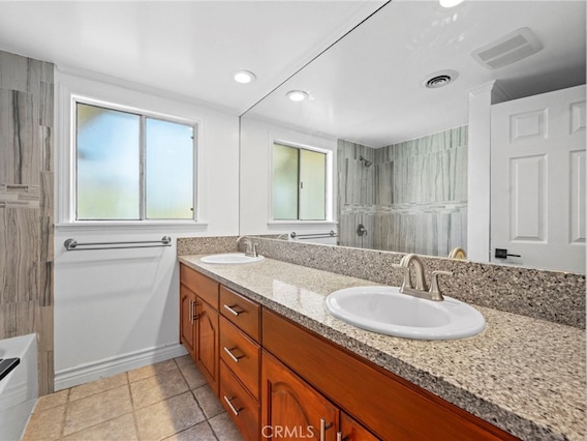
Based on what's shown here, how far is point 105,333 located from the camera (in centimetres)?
187

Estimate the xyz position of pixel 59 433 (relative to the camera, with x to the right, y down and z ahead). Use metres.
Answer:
(-1.23, 1.11, 1.37)

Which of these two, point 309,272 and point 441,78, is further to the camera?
point 309,272

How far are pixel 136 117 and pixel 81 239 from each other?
1007 millimetres

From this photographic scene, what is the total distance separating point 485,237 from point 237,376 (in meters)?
1.19

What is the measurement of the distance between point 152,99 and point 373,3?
1.68 metres

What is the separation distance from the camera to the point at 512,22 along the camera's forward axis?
0.86 meters

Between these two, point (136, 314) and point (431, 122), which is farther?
point (136, 314)

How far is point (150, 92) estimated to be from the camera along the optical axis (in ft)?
6.65

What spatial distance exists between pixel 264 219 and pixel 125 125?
1291 mm

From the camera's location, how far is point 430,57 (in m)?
1.10

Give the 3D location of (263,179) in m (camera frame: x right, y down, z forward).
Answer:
(-0.26, -0.34, 2.23)

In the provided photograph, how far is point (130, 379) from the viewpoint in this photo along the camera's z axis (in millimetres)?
1849

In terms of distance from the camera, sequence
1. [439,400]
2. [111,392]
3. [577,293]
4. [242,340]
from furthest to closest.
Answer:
1. [111,392]
2. [242,340]
3. [577,293]
4. [439,400]

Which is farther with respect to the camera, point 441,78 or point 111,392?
point 111,392

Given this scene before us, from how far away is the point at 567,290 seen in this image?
2.48ft

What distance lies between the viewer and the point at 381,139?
128 cm

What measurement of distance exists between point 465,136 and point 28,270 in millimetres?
2415

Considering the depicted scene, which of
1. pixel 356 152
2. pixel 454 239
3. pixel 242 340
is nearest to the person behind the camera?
pixel 454 239

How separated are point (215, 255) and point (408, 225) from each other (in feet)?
5.22

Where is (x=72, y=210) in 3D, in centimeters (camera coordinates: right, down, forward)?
(-150, -7, 178)

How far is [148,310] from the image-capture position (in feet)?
6.69

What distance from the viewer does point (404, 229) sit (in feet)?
3.79
